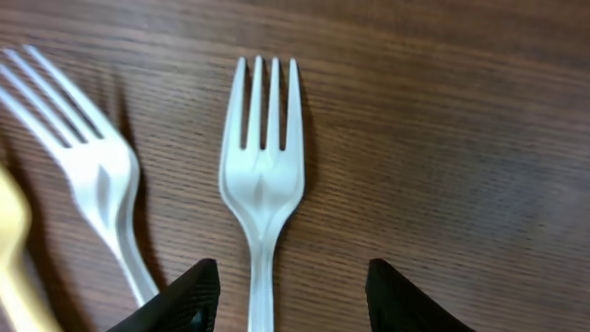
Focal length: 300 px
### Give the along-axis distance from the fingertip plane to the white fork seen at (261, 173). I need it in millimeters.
Around 16 mm.

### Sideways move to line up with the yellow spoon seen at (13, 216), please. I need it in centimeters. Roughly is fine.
Left: 10 cm.

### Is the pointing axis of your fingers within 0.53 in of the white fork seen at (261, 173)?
No.

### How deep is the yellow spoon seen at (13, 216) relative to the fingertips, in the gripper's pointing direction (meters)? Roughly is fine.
Around 0.02 m.

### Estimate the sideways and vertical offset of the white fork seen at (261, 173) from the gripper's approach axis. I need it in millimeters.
Left: 10 mm, then up: 27 mm.

